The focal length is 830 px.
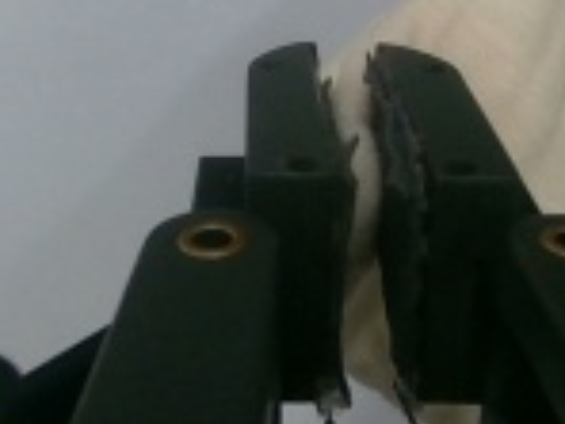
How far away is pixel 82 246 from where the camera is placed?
0.782 feet

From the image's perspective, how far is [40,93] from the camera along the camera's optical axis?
0.260 meters

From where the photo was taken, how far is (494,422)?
85 mm

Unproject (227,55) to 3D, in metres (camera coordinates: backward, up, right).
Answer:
(-0.263, 0.051, -0.018)

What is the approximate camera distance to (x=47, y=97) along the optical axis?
0.853 ft

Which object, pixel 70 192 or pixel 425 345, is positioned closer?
pixel 425 345

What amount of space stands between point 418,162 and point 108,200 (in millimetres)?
169

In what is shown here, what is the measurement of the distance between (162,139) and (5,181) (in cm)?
4.8

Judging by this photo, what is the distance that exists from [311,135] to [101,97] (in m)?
0.179

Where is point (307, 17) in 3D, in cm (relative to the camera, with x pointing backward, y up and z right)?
(-26.7, 6.4, 0.8)

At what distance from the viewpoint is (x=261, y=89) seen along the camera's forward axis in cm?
10.3

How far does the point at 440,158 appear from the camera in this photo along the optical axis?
0.086 metres

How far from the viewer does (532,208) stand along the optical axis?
84mm

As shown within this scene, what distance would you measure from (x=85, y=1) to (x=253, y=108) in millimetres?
196

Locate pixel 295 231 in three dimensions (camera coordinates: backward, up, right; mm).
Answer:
(-86, -2, 1)

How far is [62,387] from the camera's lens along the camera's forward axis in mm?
72

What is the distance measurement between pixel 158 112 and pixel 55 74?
38 mm

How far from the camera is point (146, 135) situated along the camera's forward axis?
0.252 metres
